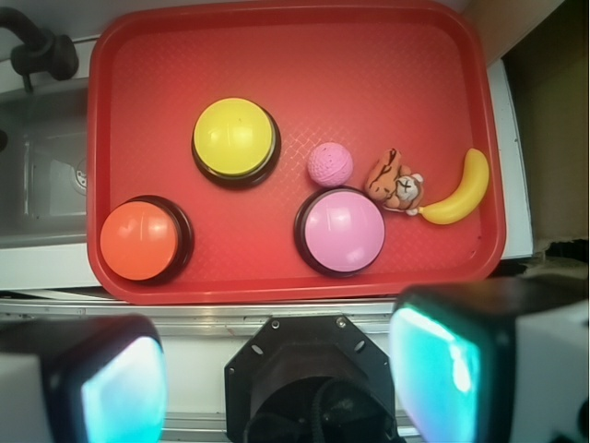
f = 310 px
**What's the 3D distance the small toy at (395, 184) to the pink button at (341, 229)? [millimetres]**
approximately 65 mm

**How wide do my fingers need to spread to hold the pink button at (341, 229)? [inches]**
approximately 2.8 in

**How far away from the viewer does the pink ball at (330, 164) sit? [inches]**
approximately 10.5 in

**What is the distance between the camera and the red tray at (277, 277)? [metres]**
approximately 0.296 m

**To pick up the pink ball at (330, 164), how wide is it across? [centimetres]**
approximately 4.1 cm

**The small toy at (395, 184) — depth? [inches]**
approximately 10.8 in

